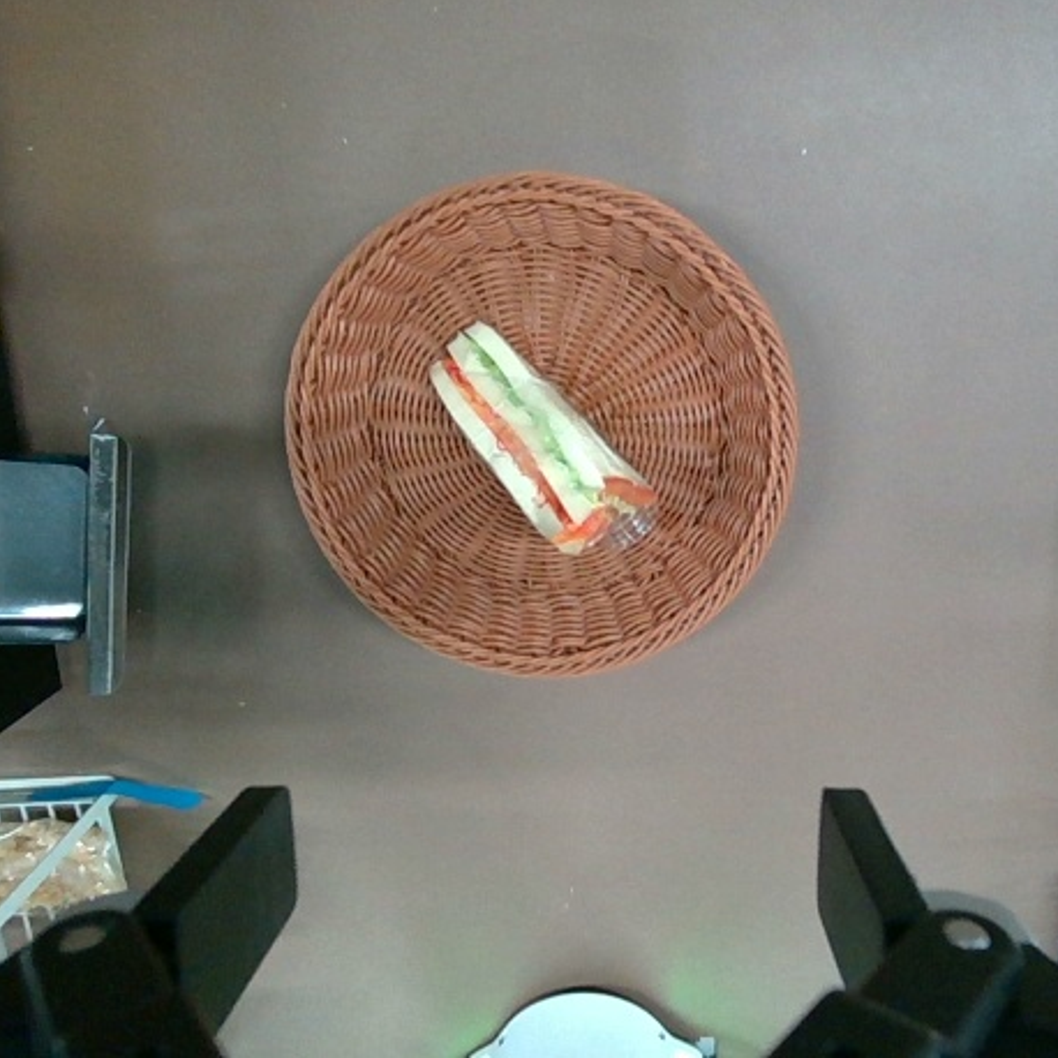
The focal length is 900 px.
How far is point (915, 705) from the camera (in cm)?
62.8
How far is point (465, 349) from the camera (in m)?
0.512
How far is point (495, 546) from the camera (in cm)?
57.6
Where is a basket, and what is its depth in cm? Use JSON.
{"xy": [601, 282], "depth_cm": 52.9}
